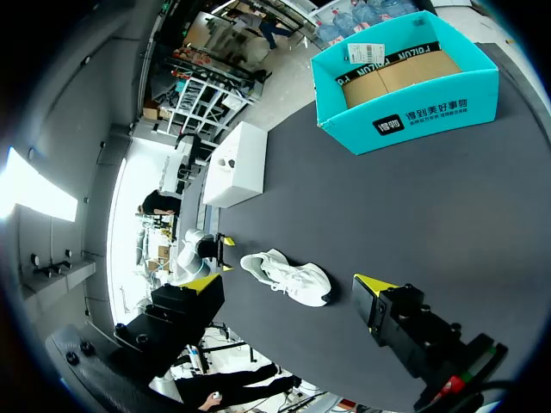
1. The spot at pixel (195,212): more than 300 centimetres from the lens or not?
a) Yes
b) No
b)
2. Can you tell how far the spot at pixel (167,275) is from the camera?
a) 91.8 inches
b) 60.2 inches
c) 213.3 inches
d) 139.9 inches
d)
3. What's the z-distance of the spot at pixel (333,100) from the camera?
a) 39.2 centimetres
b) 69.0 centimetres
a)
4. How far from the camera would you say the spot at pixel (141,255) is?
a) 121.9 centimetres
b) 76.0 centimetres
a)
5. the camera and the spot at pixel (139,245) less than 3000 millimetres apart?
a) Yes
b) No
a)
